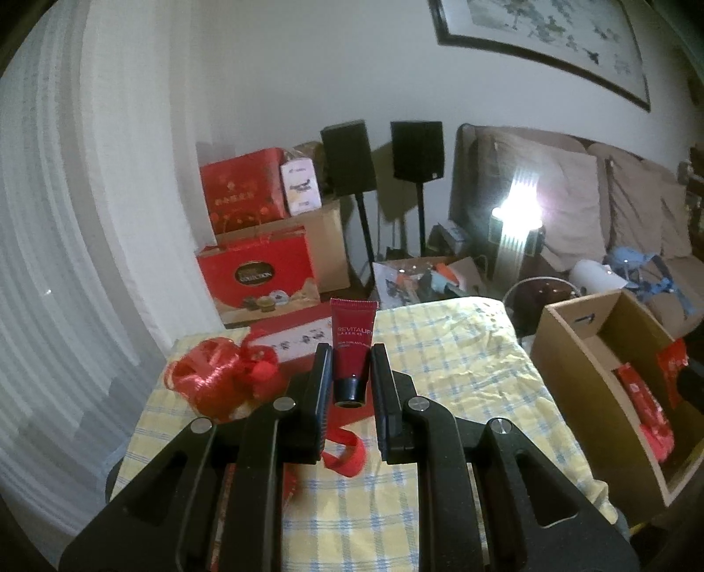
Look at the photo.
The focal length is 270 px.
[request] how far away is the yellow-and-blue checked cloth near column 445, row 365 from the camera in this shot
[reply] 33.7cm.
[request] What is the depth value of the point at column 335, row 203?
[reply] 80.0cm.
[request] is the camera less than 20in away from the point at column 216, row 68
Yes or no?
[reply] No.
